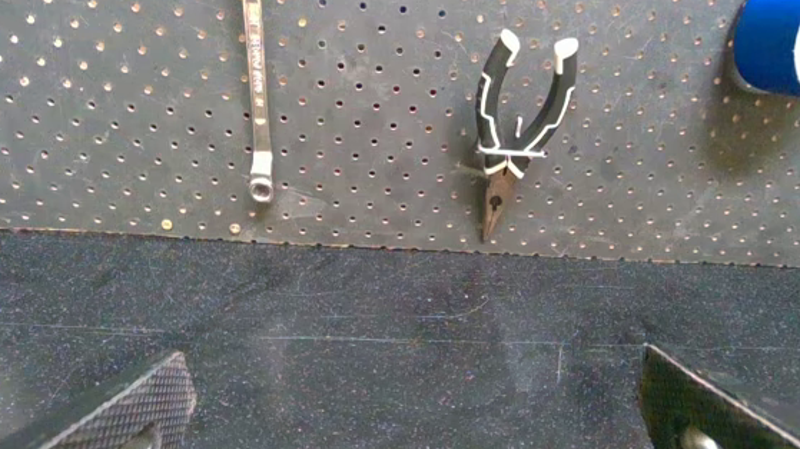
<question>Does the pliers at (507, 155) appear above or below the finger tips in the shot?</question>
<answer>Above</answer>
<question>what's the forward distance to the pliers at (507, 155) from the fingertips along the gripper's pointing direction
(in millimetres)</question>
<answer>227 mm</answer>
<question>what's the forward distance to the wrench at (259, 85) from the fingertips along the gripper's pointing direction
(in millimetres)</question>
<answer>236 mm</answer>
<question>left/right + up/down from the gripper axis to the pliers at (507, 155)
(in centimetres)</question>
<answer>Right 5.5 cm, down 3.4 cm</answer>
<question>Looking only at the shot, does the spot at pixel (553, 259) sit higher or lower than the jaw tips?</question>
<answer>Higher</answer>
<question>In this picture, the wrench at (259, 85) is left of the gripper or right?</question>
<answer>Left</answer>
